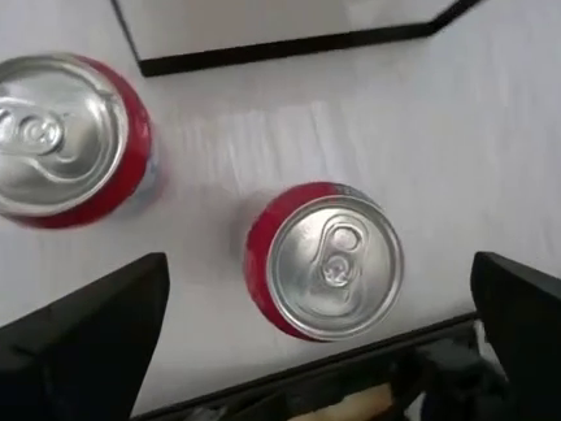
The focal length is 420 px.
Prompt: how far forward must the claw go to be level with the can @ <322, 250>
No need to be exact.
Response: 4 cm

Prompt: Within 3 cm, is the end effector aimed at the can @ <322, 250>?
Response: yes

